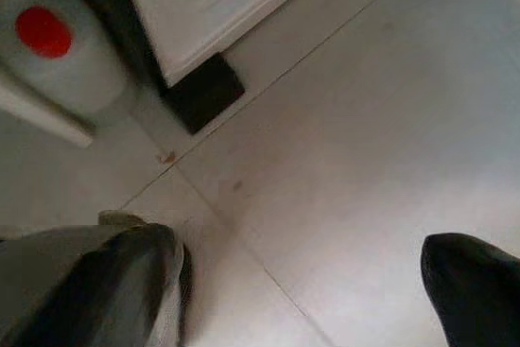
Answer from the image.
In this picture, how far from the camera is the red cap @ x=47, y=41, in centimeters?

35.0

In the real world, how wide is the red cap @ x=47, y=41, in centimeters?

3.8

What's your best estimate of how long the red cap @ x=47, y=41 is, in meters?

0.054

